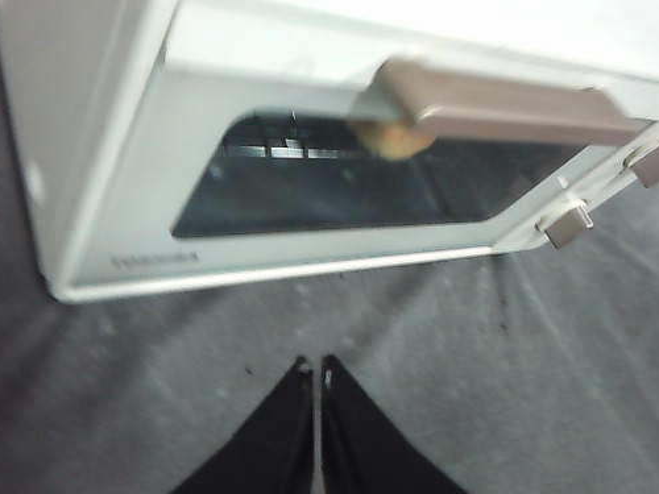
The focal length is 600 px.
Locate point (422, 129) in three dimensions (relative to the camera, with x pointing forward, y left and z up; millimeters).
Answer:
(197, -31, 39)

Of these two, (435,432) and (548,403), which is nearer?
(435,432)

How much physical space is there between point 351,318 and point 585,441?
0.197 m

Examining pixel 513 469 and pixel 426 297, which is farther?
pixel 426 297

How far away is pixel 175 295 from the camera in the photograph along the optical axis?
333 mm

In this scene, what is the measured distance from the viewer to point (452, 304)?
44.1 cm

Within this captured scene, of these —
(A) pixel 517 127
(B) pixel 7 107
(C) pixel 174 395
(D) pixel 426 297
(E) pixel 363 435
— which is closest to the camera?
(E) pixel 363 435

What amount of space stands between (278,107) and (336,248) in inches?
5.75

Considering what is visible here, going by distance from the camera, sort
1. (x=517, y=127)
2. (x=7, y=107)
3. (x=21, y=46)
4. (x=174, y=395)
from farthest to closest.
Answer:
(x=7, y=107), (x=174, y=395), (x=21, y=46), (x=517, y=127)

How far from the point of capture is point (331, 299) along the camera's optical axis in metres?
0.388

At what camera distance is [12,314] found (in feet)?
0.933

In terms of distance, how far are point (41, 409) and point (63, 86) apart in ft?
0.479

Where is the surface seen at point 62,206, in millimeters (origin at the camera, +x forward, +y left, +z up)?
(233, 104, 16)

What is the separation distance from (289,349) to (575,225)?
21.6 cm

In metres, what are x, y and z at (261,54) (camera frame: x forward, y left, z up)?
(0.177, 0.020, 0.058)

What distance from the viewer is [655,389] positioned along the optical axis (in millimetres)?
511

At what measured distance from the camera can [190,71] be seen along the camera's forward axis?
0.577 feet

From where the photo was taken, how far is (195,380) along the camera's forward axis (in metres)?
0.313

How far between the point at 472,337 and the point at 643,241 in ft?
1.049

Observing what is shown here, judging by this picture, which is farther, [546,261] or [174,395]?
[546,261]

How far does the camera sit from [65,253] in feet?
0.797

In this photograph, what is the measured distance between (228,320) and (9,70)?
17.3 cm

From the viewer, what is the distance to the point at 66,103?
214 millimetres
